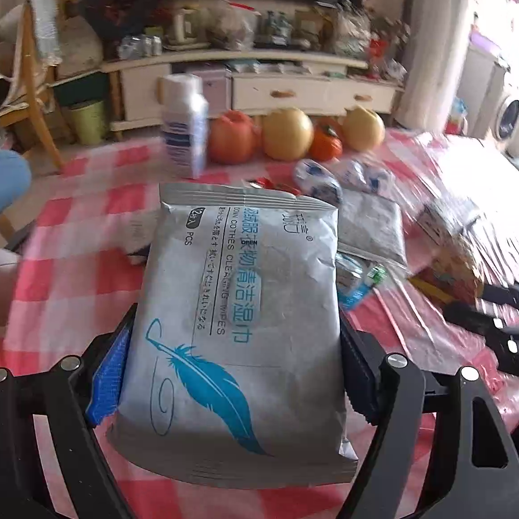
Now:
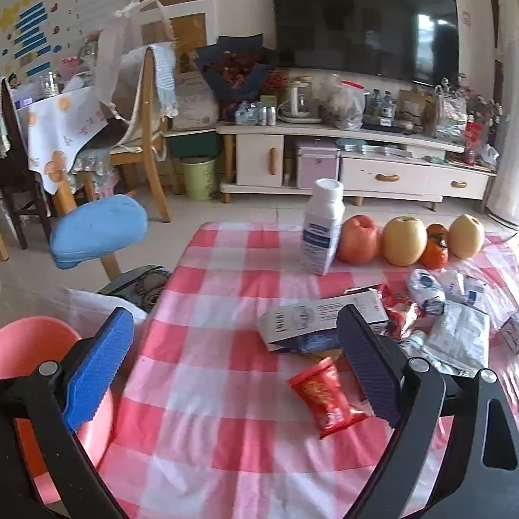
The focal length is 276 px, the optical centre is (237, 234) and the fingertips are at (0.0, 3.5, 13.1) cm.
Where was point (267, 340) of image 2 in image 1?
[126, 252]
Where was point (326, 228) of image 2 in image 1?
[185, 125]
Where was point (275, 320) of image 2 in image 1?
[131, 229]
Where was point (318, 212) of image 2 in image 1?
[173, 109]
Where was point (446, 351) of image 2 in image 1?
[347, 240]
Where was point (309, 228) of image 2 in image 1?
[168, 128]
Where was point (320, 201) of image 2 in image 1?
[174, 97]
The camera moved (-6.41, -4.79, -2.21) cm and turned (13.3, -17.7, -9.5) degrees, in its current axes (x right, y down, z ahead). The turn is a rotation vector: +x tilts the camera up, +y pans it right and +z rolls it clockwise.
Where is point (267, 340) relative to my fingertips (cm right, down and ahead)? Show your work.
In image 1: (126, 252)
Lens distortion: too large to triangulate
Depth ≈ 28.6 cm
Right of the camera ≈ 3.3 cm
Down from the camera ≈ 11.6 cm
From the fingertips = (right, down, depth) − fingertips = (3.3, 11.6, 28.6) − (0.0, 3.5, 13.1) = (3.3, 8.1, 15.5) cm
Would the fingertips close on that exact spot? no
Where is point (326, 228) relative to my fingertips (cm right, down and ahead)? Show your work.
In image 1: (185, 125)
Lens distortion: too large to triangulate
Depth ≈ 34.8 cm
Right of the camera ≈ 11.6 cm
Down from the camera ≈ -0.8 cm
From the fingertips = (right, down, depth) − fingertips = (11.6, -0.8, 34.8) − (0.0, 3.5, 13.1) = (11.6, -4.3, 21.7) cm
Would the fingertips close on that exact spot? no
